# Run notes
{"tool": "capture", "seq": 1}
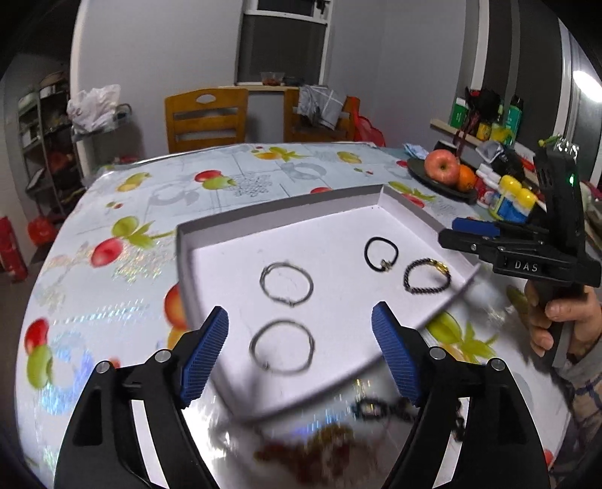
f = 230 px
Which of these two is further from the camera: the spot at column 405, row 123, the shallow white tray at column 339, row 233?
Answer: I'd go with the spot at column 405, row 123.
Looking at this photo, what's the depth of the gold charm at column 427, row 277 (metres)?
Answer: I'd estimate 0.240 m.
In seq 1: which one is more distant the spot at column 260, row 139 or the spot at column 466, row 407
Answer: The spot at column 260, row 139, I'd say.
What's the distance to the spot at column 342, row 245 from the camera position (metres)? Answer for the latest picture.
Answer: Close to 0.267 m.
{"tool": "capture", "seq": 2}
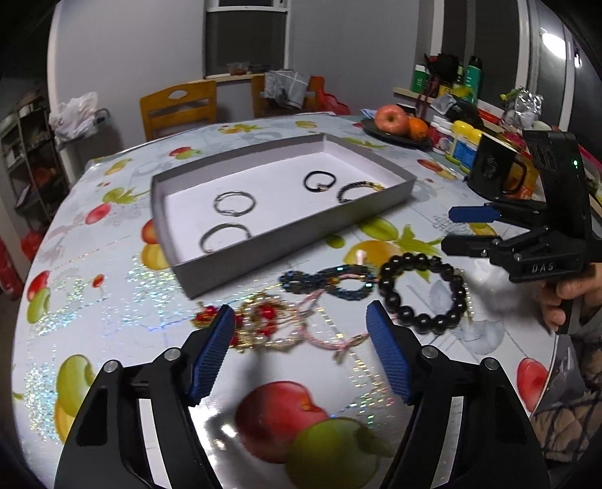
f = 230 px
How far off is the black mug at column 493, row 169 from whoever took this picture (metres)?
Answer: It's roughly 0.297 m from the lens.
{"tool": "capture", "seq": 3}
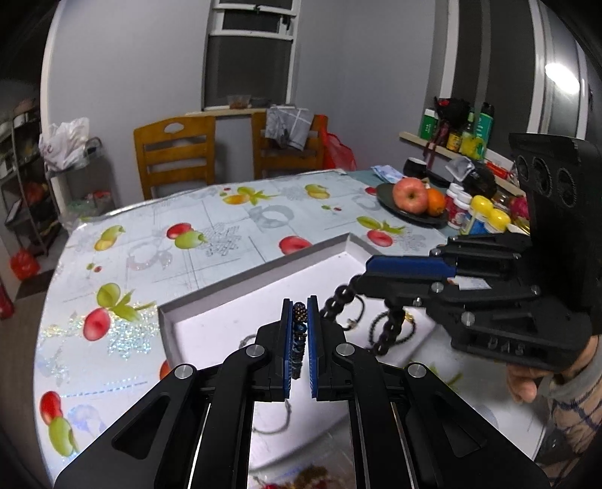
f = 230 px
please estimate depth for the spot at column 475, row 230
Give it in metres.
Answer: 0.437 m or so.
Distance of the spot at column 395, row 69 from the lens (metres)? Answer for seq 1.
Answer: 0.997 m or so.
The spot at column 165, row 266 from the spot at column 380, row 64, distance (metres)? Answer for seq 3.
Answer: Somewhere around 1.389 m.
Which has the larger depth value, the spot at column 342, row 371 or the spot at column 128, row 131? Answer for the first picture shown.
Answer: The spot at column 128, row 131, by depth.
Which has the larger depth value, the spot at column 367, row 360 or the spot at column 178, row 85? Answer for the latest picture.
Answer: The spot at column 178, row 85 lies farther out.
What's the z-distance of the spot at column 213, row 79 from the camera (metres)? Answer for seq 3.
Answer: 0.962 m.
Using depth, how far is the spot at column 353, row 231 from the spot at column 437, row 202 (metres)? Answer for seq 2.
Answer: About 0.167 m.
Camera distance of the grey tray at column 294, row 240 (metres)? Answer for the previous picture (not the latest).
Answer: Looks like 0.196 m.
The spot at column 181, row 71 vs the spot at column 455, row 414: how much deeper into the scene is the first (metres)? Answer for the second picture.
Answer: Close to 0.752 m.
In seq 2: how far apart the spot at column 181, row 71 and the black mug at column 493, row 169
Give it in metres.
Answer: That's roughly 1.405 m.
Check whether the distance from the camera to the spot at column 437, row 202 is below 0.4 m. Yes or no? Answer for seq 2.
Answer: yes
